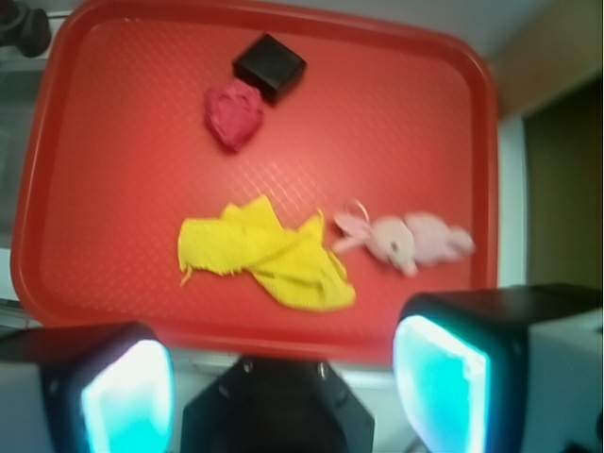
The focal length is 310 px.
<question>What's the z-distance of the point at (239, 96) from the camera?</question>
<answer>Its depth is about 9.6 inches.</answer>
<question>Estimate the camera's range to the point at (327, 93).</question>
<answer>Maybe 11.1 inches.</answer>
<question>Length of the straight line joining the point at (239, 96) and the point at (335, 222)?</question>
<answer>I get 5.0 inches.</answer>
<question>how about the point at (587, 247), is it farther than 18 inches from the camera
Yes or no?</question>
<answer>no</answer>
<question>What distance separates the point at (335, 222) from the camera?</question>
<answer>10.3 inches from the camera.</answer>
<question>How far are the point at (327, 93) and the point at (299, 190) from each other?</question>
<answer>~3.7 inches</answer>
